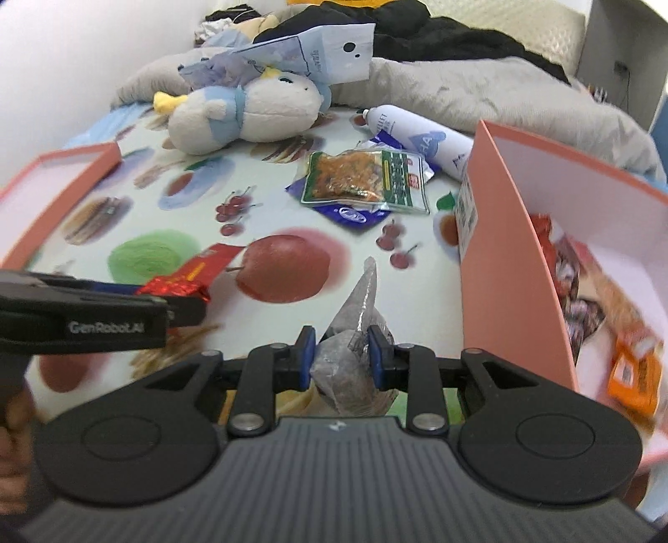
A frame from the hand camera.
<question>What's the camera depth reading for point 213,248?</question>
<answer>I'd estimate 9.2 inches.</answer>
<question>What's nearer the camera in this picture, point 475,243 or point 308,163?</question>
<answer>Point 475,243, I think.</answer>
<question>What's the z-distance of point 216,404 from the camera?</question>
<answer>Around 2.9 inches.</answer>
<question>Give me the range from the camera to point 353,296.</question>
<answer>It's roughly 5.8 inches from the lens.</answer>
